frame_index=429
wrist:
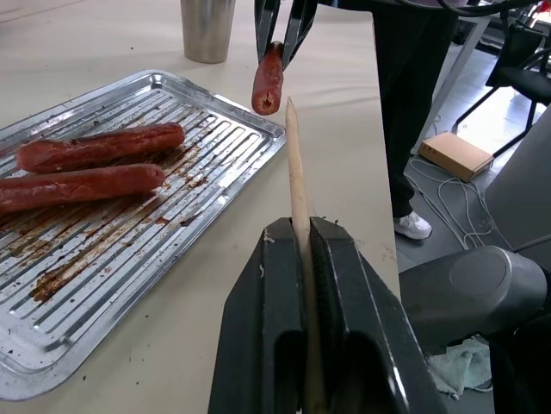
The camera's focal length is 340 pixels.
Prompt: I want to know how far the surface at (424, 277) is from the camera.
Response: about 15.6 inches

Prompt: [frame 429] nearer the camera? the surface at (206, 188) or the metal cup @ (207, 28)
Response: the surface at (206, 188)

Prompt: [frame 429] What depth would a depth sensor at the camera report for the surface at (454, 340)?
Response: about 14.4 inches

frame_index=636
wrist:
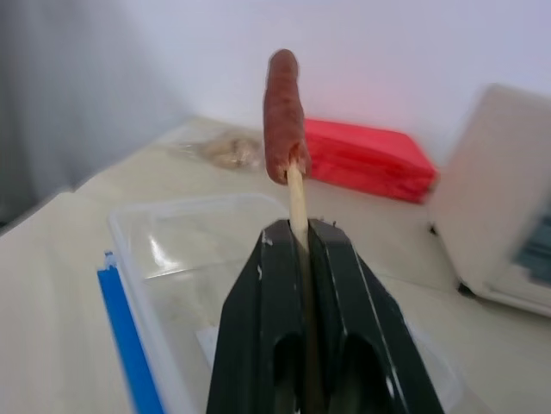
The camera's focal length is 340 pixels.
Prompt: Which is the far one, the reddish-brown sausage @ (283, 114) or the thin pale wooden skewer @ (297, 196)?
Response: the reddish-brown sausage

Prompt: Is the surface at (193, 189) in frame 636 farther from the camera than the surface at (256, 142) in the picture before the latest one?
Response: yes

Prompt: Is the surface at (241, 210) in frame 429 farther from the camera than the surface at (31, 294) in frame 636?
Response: no

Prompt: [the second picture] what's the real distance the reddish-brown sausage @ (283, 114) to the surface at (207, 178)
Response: about 12.8 inches

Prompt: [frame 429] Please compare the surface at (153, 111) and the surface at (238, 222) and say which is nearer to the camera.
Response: the surface at (238, 222)

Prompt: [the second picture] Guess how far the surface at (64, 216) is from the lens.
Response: about 12.4 inches

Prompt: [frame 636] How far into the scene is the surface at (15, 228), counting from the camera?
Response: about 11.4 inches

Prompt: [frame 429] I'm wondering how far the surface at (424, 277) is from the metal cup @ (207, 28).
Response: about 14.3 inches

